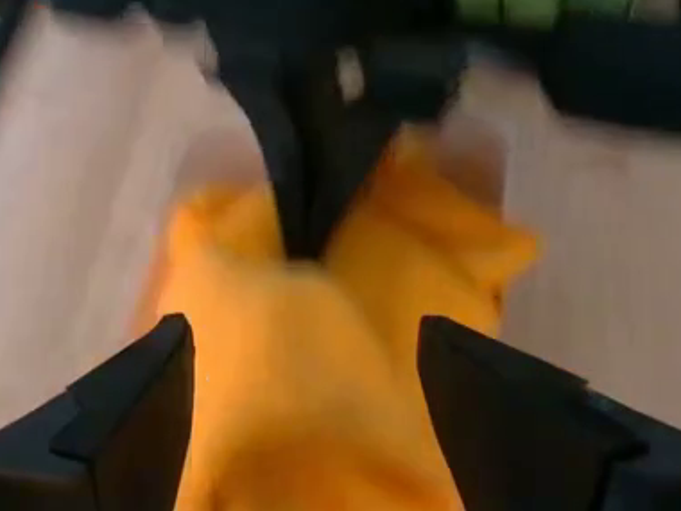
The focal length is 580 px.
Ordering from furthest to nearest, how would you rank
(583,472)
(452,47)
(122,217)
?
(122,217) > (452,47) > (583,472)

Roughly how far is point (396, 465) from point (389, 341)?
1.52 inches

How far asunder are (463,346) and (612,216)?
8.37 inches

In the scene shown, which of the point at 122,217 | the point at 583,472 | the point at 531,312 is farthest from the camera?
the point at 122,217

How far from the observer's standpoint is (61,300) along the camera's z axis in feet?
1.072

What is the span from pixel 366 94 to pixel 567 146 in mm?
170

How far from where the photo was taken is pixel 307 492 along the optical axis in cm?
16.5

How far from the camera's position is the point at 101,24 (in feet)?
0.565

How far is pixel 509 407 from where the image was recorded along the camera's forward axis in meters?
0.079

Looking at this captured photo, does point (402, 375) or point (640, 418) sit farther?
point (402, 375)

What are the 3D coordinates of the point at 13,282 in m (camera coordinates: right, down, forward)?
(-0.207, 0.017, 0.342)

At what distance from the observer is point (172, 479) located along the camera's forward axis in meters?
0.087

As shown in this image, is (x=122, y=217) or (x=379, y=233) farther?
(x=122, y=217)

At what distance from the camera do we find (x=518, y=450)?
0.078 meters

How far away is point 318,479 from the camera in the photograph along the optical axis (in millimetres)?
165

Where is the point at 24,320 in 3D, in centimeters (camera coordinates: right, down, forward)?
(-19.1, 3.9, 32.7)

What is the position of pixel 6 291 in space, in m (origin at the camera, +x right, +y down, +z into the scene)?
(-0.211, 0.023, 0.340)

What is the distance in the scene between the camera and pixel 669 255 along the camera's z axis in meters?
0.265

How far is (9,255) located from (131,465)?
1.130 ft

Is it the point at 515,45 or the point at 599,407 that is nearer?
the point at 599,407

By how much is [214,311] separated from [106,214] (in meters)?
0.202

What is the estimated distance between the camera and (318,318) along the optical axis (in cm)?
17.3

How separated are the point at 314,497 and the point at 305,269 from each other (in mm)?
68
